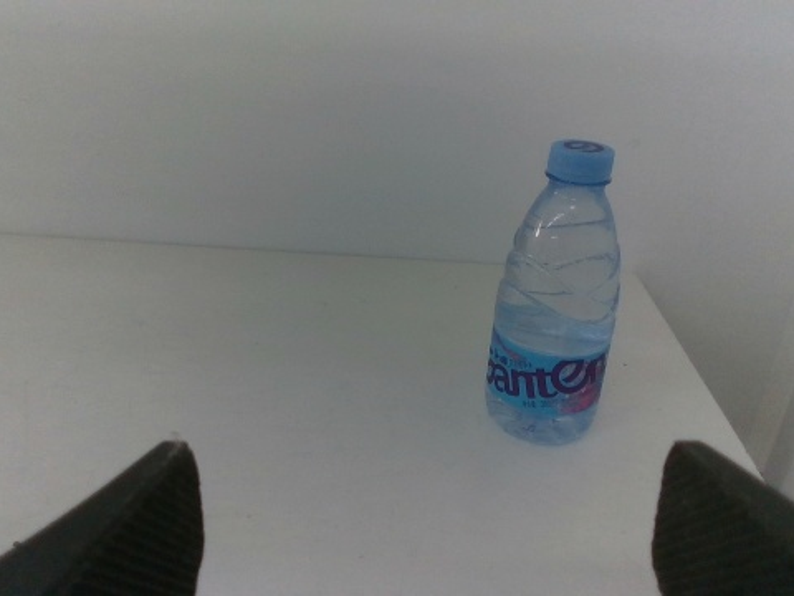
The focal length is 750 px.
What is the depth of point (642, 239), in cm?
62.3
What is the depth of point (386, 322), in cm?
53.4
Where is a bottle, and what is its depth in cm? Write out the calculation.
Location: (558, 292)
Endpoints: (538, 443), (578, 141)
Size in the image = √((578 - 538)² + (443 - 141)²) = 305 px
True size ≈ 16.1 cm
Distance = focal length · true size / size in the image = 750 · 16.1 / 305 = 39.6 cm
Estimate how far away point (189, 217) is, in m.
0.64
